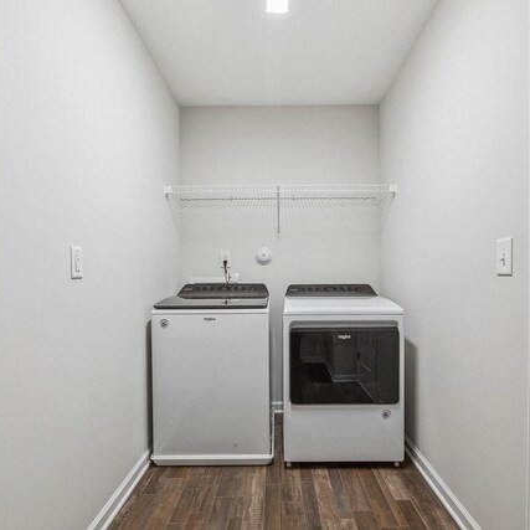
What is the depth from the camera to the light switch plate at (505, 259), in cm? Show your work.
Opposite edges: (504, 237), (504, 276)
True span parallel to the image plane: about 12.5 cm
Span in pixels = 276 - 237 = 39 px
Focal length: about 390 px
Depth = focal length * true span / span in pixels = 390 * 12.5 / 39 = 125.0 cm
